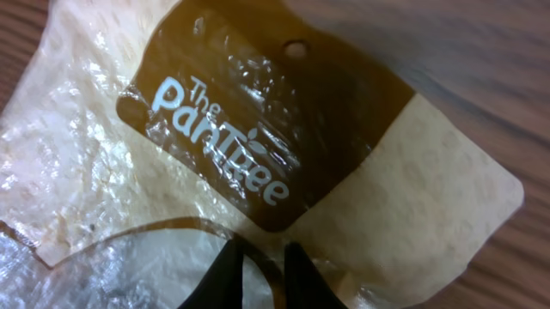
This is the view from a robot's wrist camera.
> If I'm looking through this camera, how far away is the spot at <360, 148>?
Close to 8.8 centimetres.
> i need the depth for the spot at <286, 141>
Approximately 9.1 centimetres.
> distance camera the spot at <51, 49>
10.7 centimetres, roughly.
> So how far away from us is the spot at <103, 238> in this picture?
Estimated at 10.2 centimetres.
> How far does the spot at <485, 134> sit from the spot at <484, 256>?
3.7 centimetres or so.
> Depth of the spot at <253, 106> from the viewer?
About 9.3 centimetres.
